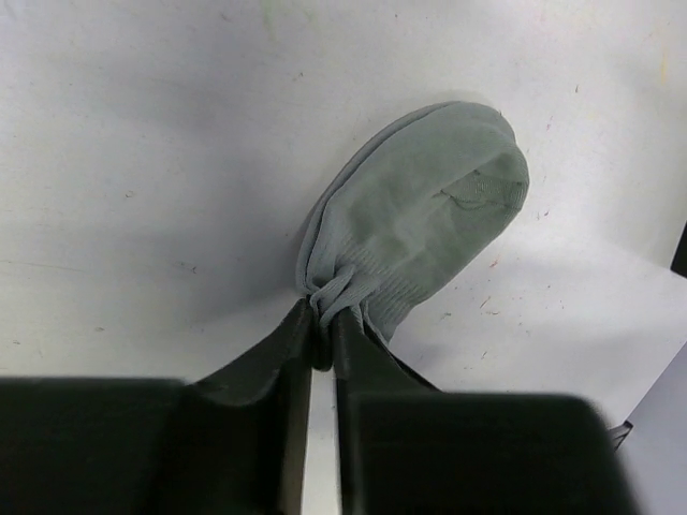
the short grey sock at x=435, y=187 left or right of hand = right
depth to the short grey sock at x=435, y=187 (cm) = 16.4
